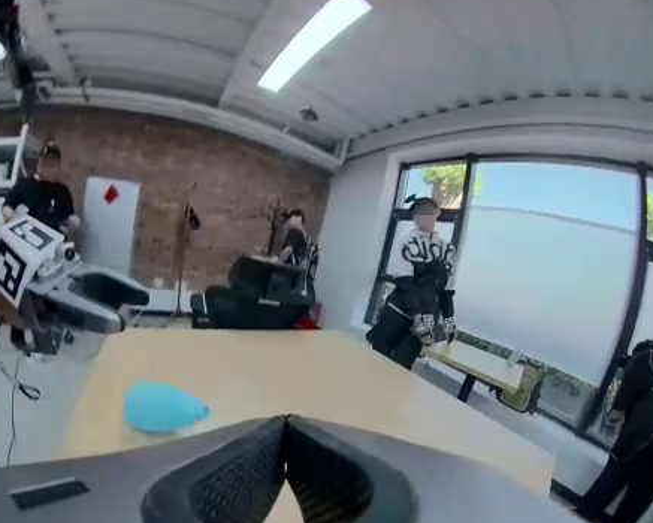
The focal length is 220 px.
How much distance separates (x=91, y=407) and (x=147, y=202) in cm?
312.9

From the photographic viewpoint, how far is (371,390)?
524mm

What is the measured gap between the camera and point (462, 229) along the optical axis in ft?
7.692

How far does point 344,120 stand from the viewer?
10.756 feet

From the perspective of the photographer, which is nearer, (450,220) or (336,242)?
(450,220)

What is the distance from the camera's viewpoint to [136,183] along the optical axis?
2321 mm

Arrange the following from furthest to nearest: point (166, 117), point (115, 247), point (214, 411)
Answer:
point (166, 117) → point (115, 247) → point (214, 411)

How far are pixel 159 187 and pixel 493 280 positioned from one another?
4033 mm

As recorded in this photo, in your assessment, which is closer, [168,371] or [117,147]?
[168,371]

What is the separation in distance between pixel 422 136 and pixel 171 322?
12.621 feet

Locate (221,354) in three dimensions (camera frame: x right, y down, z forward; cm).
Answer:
(-27.4, 24.1, 51.5)

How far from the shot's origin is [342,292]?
130.00 inches

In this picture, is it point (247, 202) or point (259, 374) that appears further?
point (247, 202)

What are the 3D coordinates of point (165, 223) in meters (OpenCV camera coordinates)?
(-2.148, -0.609, 2.627)

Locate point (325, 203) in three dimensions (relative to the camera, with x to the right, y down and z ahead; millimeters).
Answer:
(-15, -1027, 4075)

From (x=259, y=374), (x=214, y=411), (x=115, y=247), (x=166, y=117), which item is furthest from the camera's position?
(x=166, y=117)

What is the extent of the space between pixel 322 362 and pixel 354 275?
2583 mm

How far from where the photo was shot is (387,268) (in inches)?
121.65

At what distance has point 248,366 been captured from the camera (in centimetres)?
49.6

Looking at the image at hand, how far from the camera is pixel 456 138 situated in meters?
2.400

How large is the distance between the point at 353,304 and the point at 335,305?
371mm

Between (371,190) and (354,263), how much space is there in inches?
40.37

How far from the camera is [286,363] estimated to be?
558mm
